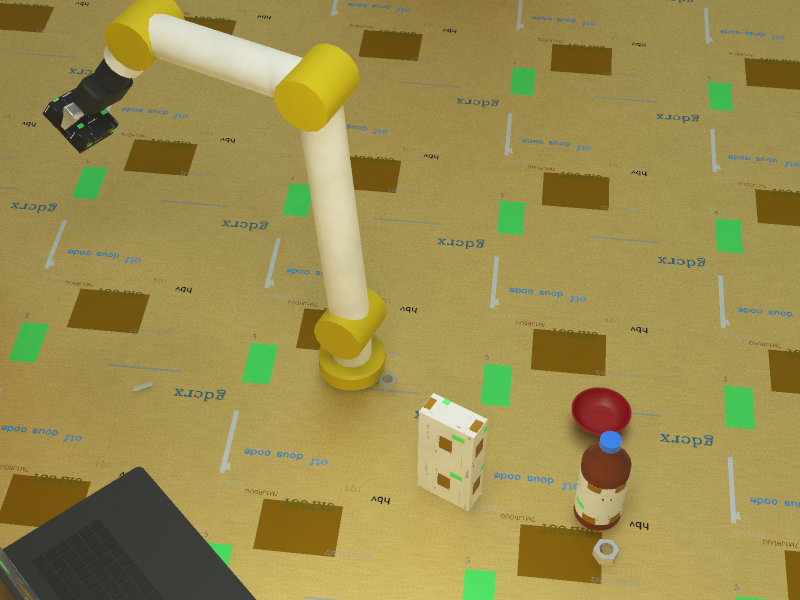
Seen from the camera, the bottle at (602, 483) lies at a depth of 1.96 m.
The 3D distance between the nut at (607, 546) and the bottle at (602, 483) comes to 0.12 m.
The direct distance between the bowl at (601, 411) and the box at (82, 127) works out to 0.91 m.
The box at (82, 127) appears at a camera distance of 2.13 m.
